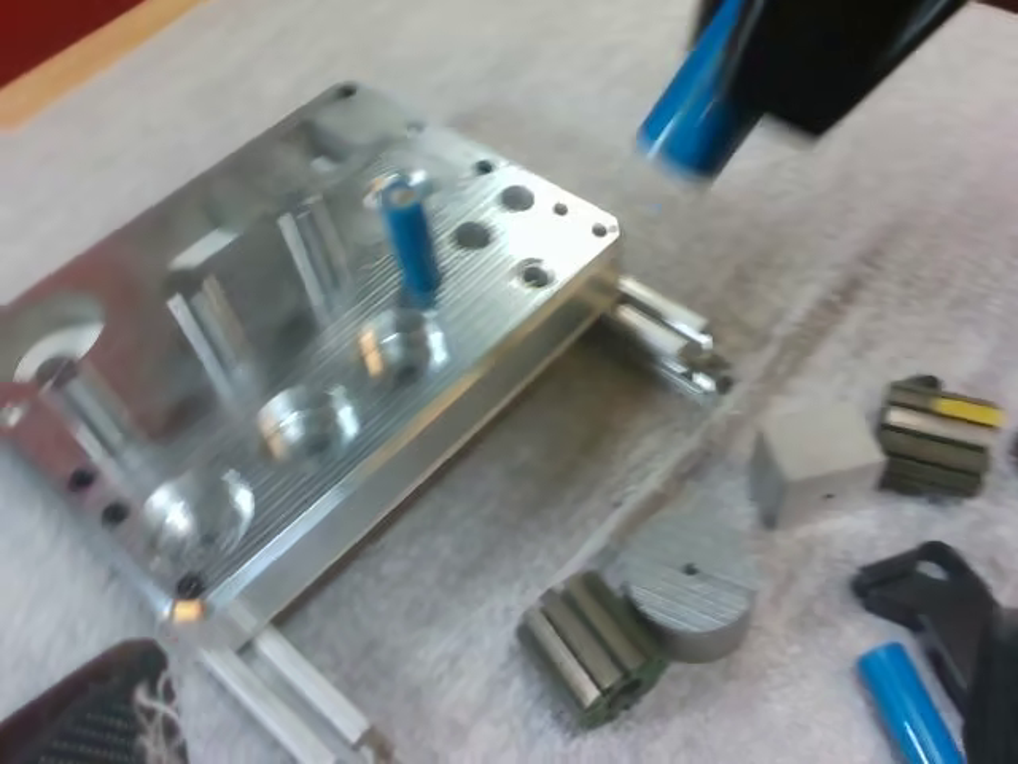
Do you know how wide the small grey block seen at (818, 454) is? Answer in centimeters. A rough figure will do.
approx. 5 cm
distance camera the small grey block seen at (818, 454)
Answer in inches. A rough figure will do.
approx. 14 in
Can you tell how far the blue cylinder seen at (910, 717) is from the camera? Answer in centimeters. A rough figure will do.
approx. 33 cm
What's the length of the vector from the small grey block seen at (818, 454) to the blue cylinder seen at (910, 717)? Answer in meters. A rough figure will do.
approx. 0.09 m
